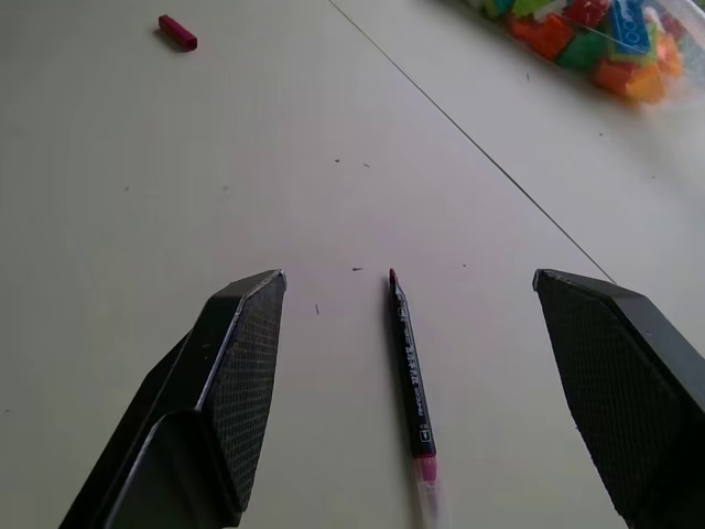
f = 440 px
**Question:** Find the distance between the spot at pixel (585,364) and the camera. Round it. Answer in a sentence.
**Answer:** The distance from the camera to the spot at pixel (585,364) comes out to 0.08 meters.

**Question:** what is distance of the marker seen at (410,369) to the camera
Round it. Answer in a sentence.
**Answer:** The camera is separated from the marker seen at (410,369) by 0.21 meters.

**Question:** Along the viewing direction, how far away is the spot at pixel (584,304)? Round it. Answer in a sentence.
**Answer:** Looking through the camera, the spot at pixel (584,304) is about 0.08 meters away.

